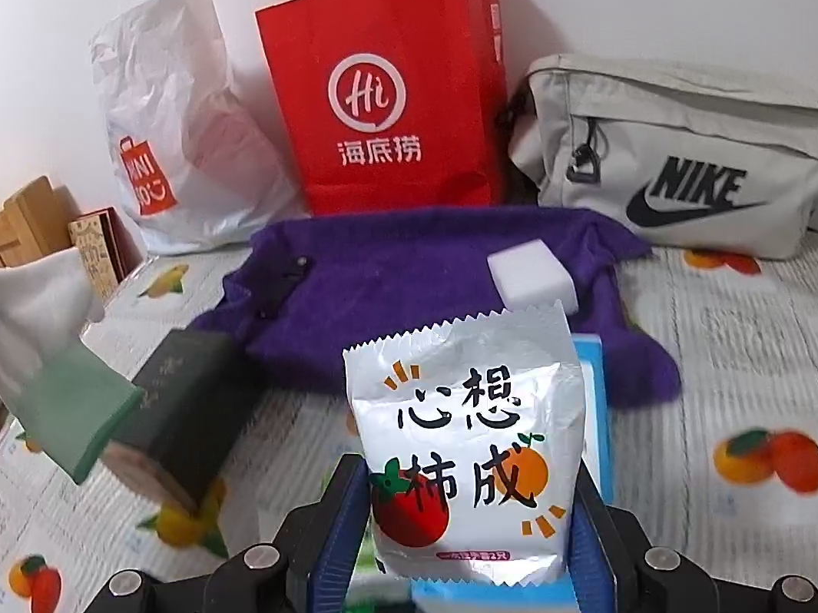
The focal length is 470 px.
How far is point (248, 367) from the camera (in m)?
0.324
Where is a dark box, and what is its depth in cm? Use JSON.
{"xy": [187, 409], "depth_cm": 26.6}
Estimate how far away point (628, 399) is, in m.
0.305
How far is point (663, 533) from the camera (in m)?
0.235
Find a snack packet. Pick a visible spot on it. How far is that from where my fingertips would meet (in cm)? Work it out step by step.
Where the fingertips would meet: at (466, 477), depth ≈ 12.9 cm
Snack packet: at (468, 432), depth ≈ 10.3 cm
Ahead = object depth - fingertip depth = 10.3 - 12.9 = -2.6 cm
Right of the fingertips ≈ 0.0 cm
Down from the fingertips ≈ -1.8 cm
Total distance = √(ahead² + right² + down²) = √((-2.6)² + 0.0² + (-1.8)²) = 3.2 cm
